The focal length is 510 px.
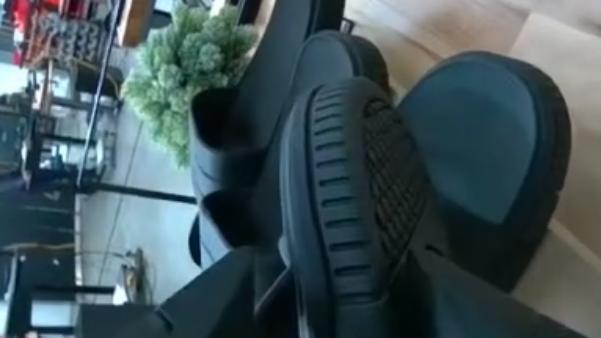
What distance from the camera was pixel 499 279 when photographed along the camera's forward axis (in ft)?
0.532

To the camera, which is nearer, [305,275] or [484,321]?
[484,321]

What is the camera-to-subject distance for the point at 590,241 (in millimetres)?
226

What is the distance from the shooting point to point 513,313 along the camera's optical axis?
7.4 cm

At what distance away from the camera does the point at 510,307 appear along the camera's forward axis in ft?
0.251

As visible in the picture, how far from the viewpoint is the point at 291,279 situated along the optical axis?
4.08 inches

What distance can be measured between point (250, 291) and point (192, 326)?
2.2cm

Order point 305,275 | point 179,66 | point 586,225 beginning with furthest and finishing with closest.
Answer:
point 179,66, point 586,225, point 305,275

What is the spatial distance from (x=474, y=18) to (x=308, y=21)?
0.319 feet

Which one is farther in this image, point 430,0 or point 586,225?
point 430,0

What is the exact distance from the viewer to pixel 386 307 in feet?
0.298

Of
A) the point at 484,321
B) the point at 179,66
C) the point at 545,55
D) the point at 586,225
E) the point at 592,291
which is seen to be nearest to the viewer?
the point at 484,321

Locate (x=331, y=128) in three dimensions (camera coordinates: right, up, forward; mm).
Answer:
(7, 9, 112)

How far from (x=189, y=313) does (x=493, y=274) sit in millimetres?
120

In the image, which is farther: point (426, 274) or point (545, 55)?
point (545, 55)

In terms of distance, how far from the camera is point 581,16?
0.243 metres

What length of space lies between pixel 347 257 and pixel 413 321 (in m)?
0.017

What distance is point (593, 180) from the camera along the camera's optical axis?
0.228 metres

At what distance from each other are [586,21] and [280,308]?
21.8 centimetres

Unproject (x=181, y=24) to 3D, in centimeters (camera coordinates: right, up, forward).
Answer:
(-10.5, 12.7, 45.0)

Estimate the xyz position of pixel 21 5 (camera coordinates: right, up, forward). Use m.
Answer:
(-2.141, 1.247, 3.866)

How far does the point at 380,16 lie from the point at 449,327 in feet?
1.083

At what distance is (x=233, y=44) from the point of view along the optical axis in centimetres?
45.6
